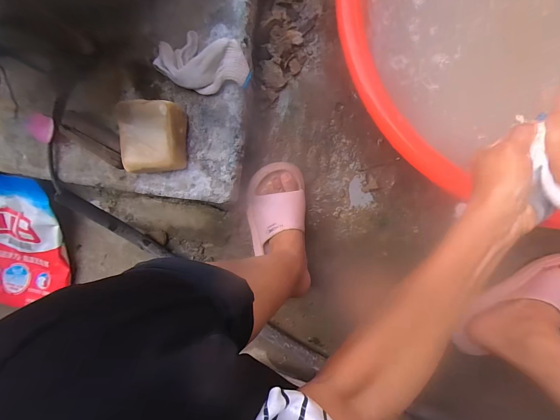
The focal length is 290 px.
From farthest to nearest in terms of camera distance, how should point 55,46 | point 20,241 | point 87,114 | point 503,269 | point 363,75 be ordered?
point 20,241 → point 503,269 → point 87,114 → point 55,46 → point 363,75

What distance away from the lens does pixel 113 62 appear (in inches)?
18.23

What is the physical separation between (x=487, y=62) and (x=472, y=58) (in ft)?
0.075

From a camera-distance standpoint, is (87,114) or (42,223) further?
(42,223)

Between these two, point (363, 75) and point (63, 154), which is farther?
point (63, 154)

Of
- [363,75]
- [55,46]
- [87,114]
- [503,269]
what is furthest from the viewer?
[503,269]

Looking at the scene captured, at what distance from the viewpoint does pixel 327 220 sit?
565 mm

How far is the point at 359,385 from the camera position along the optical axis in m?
0.236

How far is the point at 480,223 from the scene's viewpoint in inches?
10.02

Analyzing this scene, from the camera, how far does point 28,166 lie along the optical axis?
20.30 inches

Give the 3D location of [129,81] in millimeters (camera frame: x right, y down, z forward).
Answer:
(-245, -209, 472)

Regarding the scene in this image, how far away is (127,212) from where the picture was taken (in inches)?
23.01

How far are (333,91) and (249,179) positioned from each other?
0.226m

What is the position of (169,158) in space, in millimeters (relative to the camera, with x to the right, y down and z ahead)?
(-160, -75, 420)

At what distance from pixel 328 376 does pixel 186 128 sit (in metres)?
0.391

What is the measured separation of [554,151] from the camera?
0.840 ft

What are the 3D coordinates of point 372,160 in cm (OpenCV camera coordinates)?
(17.4, -9.3, 54.8)

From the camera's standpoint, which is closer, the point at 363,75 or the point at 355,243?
the point at 363,75

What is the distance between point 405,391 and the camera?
9.60 inches

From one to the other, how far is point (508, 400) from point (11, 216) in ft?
3.412

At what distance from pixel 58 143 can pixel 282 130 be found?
1.243 ft

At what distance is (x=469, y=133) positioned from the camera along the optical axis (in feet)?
1.448

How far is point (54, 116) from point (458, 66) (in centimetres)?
65.3
